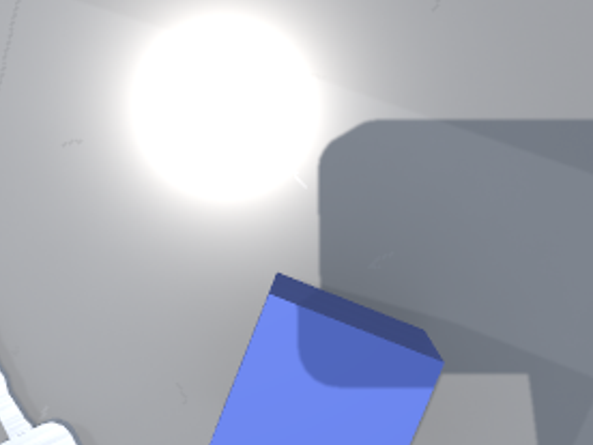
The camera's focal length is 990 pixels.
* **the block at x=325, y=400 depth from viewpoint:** 18.8 cm
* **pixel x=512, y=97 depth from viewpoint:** 21.8 cm
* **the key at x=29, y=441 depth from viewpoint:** 22.2 cm
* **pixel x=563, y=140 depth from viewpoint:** 21.9 cm
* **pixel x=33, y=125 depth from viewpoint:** 22.1 cm
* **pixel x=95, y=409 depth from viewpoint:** 22.5 cm
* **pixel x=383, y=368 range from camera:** 18.7 cm
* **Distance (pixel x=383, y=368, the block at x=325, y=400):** 1.3 cm
